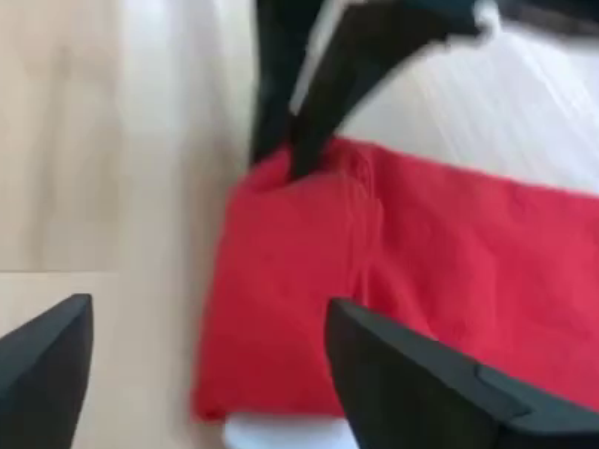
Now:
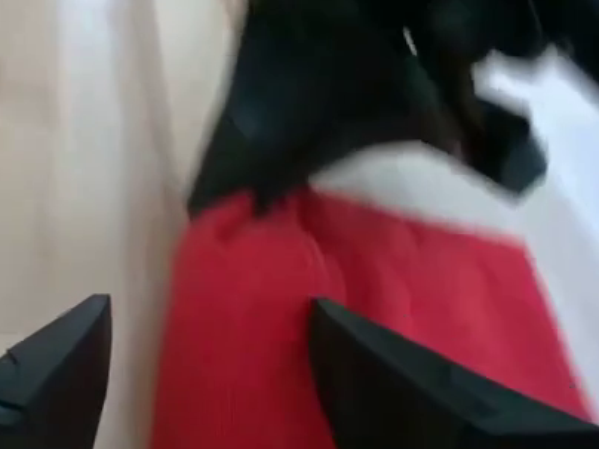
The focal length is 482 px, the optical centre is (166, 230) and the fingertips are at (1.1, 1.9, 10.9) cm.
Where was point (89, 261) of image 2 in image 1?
[153, 205]
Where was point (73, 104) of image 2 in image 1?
[133, 72]
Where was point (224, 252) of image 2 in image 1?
[268, 204]
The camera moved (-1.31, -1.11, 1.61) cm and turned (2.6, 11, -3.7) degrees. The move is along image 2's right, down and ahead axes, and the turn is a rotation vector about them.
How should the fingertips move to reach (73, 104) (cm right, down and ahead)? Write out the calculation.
Match in image 1: (133, 72)
Lens distortion: small
With the camera's turn undone = (133, 72) rotated by (-2.6, -11, 3.7) degrees = (49, 87)
Shift in x = 49 - 73 = -24 px
Pixels from centre = 49 - 166 = -117 px
Depth = (focal length * move right - pixels from centre * move ahead) / shift = (482 * (-1.31) - (-117) * 1.61) / (-24) = (-631.42 - (-188.37)) / (-24) = -443.05 / (-24) = 18.5 cm
Right of the camera = (x - centre x) * depth / focal length = (73 - 166) * 18.5 / 482 = -3.6 cm
Down from the camera = (y - centre y) * depth / focal length = (104 - 230) * 18.5 / 482 = -4.8 cm
From the fingertips = (right, down, depth) - fingertips = (-3.6, -4.8, 18.5) - (1.1, 1.9, 10.9) = (-4.7, -6.7, 7.6) cm
If I closed now, would that point be between the fingertips? no
